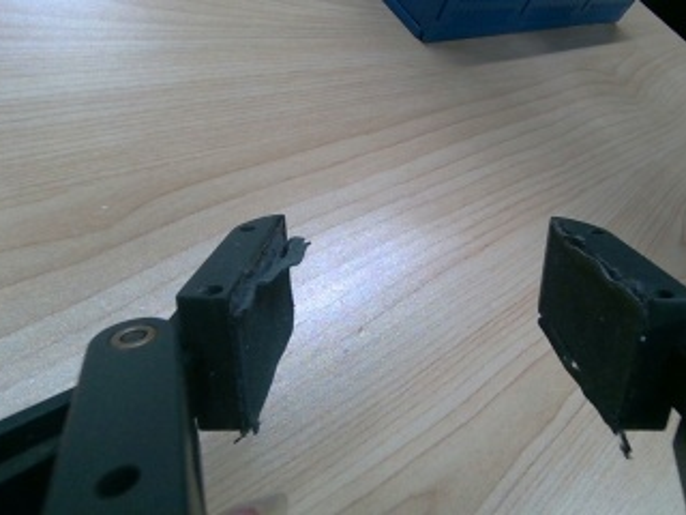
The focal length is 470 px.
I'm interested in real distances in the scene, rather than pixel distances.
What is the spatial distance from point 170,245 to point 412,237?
91 mm

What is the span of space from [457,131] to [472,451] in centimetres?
15.7

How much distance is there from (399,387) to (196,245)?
0.271 ft

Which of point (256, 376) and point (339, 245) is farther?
point (339, 245)

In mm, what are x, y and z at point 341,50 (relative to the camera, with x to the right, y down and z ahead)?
(0, -108, 243)

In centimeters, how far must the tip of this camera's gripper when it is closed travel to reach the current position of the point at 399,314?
6.1

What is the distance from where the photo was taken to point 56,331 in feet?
0.44

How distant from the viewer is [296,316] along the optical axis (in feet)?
0.52

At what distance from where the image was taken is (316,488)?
0.13m

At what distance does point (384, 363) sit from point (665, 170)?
24.9 cm

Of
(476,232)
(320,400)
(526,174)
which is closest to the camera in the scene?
(320,400)

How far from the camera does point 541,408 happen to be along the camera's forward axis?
0.16 m

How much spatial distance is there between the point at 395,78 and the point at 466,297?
12.9 centimetres

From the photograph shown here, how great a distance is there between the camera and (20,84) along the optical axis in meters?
0.17

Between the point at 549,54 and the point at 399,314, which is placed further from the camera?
the point at 549,54

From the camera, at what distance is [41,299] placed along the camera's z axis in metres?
0.14

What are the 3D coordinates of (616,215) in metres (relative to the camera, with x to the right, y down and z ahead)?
(0.149, -0.023, 0.239)

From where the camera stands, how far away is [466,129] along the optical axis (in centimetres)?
23.9

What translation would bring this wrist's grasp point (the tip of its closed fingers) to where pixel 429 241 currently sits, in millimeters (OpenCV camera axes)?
(16, -9, 81)

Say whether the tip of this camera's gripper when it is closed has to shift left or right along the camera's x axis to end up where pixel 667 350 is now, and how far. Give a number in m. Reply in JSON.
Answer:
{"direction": "right", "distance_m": 0.032}

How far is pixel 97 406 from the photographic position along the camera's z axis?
0.206 feet

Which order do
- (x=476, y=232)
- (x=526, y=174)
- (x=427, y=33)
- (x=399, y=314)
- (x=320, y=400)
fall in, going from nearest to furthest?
(x=320, y=400) < (x=399, y=314) < (x=476, y=232) < (x=526, y=174) < (x=427, y=33)

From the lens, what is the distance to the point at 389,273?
0.18 meters

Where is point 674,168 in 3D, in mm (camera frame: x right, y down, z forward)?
(219, -59, 287)

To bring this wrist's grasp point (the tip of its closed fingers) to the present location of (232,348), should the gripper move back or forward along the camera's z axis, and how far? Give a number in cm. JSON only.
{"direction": "back", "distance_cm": 3.3}

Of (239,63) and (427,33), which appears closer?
(239,63)

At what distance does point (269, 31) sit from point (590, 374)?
21.6 centimetres
